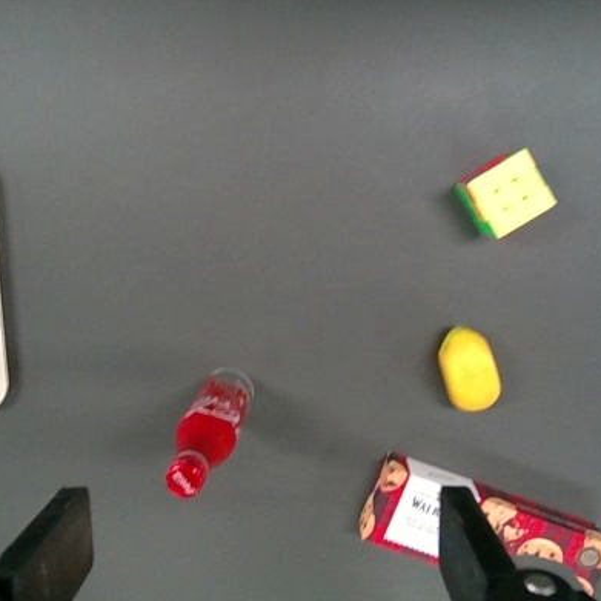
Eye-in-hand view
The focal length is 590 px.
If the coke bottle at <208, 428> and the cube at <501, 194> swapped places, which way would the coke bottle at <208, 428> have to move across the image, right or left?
right
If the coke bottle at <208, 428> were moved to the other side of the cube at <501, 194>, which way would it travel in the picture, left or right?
right
